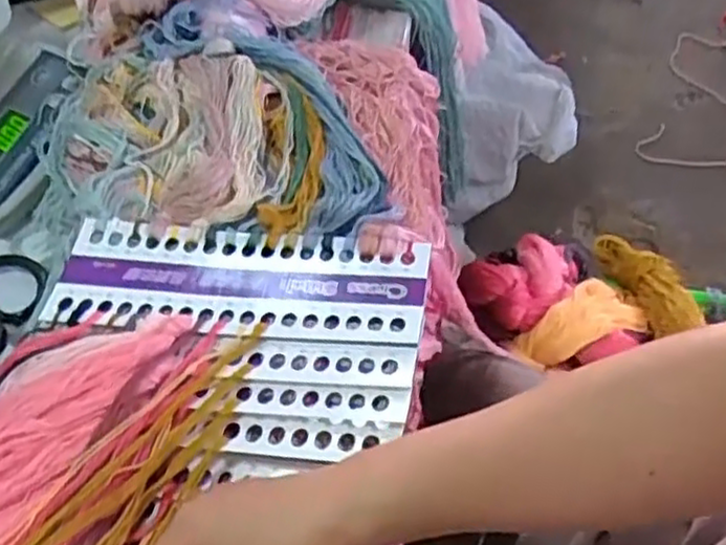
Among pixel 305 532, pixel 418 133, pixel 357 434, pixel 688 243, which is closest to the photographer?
pixel 305 532

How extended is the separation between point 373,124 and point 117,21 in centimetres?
29.6

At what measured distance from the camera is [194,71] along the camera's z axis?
1.954ft

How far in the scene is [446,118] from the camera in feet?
2.699

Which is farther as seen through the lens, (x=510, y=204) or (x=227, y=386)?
(x=510, y=204)

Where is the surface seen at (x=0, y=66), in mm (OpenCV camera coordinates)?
(-317, -180, 657)

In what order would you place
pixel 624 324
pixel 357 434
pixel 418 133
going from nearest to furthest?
pixel 357 434 → pixel 418 133 → pixel 624 324

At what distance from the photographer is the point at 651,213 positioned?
1378 millimetres

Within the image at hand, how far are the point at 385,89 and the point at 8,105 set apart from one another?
1.071ft

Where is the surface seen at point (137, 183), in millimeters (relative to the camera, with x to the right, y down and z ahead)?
(-160, -63, 532)

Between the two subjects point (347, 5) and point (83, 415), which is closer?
point (83, 415)

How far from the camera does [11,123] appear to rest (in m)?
0.645

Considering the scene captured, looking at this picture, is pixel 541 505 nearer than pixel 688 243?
Yes

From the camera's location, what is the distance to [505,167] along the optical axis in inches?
46.52

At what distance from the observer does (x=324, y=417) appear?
1.364 feet

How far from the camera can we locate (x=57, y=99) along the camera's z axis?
0.661 m

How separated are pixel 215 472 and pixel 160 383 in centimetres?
6.0

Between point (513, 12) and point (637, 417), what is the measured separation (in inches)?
63.68

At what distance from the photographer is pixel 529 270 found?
1.009 meters

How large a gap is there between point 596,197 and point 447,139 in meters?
0.653

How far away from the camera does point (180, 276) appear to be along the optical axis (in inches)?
19.36

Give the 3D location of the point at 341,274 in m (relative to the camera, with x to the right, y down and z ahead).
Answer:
(-0.014, 0.001, 0.483)

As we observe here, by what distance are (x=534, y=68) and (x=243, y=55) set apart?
718 millimetres
